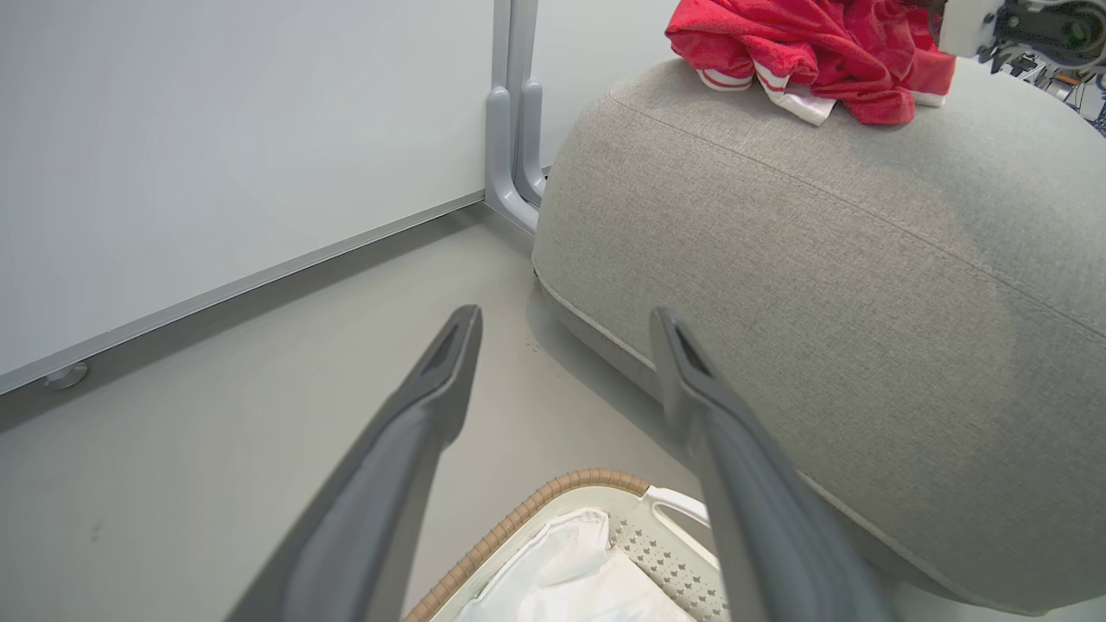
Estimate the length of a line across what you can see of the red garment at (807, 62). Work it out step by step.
Real span ~ 19.4 cm
Edges: (689, 62), (954, 62)
Span in pixels = 954 - 689 = 265 px
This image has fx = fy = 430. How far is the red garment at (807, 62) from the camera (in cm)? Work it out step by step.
Distance from the camera = focal length * real span / span in pixels = 430 * 19.4 / 265 = 31.5 cm
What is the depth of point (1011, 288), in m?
0.248
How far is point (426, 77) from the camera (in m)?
0.534
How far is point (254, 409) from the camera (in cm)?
42.9
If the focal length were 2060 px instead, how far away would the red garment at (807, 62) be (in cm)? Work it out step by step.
Distance from the camera = focal length * real span / span in pixels = 2060 * 19.4 / 265 = 150.8 cm
